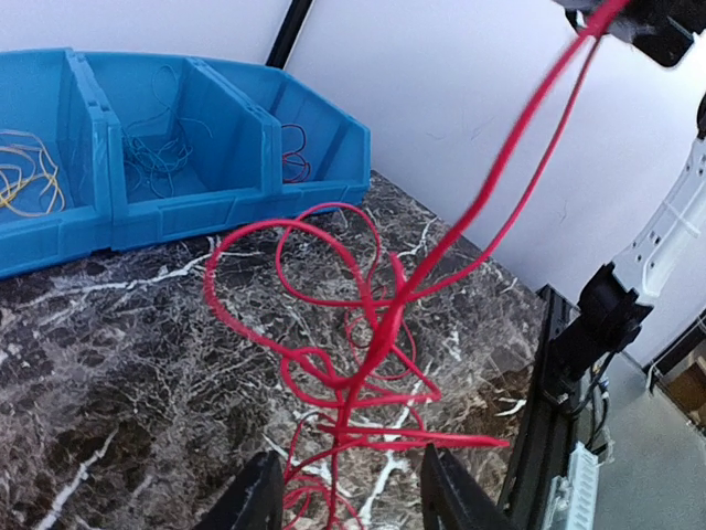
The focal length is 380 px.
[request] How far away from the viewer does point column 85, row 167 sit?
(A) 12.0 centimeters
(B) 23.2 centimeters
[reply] (B) 23.2 centimeters
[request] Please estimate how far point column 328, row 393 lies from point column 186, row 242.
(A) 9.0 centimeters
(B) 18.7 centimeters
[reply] (B) 18.7 centimeters
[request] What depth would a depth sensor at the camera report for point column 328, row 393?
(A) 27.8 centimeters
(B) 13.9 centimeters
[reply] (A) 27.8 centimeters
